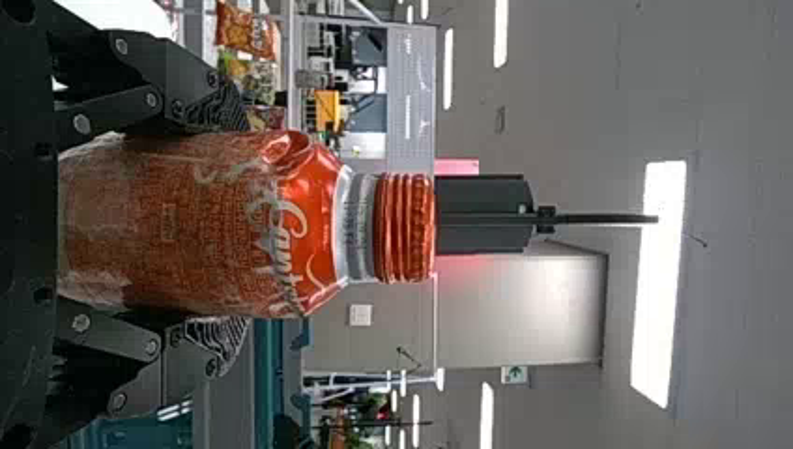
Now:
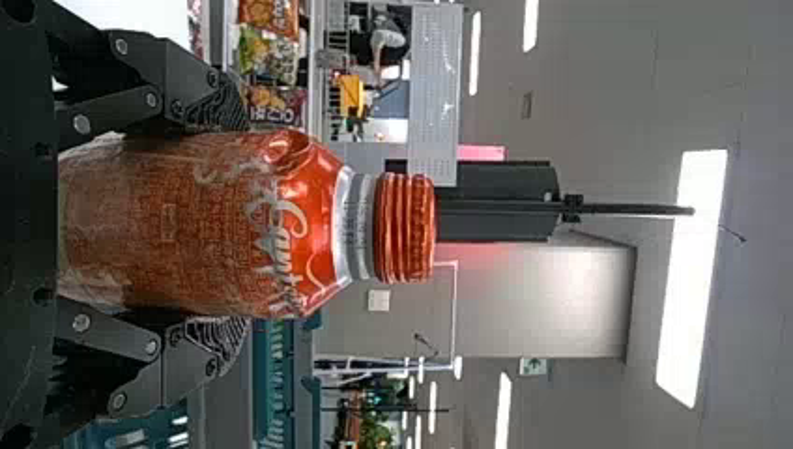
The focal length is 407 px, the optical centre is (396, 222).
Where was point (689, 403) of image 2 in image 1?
[661, 403]
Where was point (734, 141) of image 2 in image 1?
[692, 152]
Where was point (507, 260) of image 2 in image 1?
[485, 271]
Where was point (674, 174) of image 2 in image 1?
[639, 185]
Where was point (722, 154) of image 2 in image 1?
[682, 165]
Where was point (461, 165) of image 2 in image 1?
[438, 179]
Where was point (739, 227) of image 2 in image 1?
[702, 233]
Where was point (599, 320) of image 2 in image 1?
[575, 327]
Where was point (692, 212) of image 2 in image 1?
[658, 220]
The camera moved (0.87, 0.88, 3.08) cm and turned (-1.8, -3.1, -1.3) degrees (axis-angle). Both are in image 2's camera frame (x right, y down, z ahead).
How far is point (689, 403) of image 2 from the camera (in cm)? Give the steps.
Match in image 1: (661, 403)
Lens distortion: small
Corrected for the turn = (661, 403) rotated by (1.8, 3.1, 1.3) degrees = (685, 401)
Disparity in x = 685 - 689 = -4 px, too small to triangulate
Depth ≈ 195.1 cm
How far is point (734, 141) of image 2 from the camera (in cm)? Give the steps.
Match in image 1: (692, 152)
Lens distortion: small
Corrected for the turn = (692, 152) rotated by (1.8, 3.1, 1.3) degrees = (731, 143)
Disparity in x = 731 - 734 = -3 px, too small to triangulate
Depth ≈ 181.2 cm
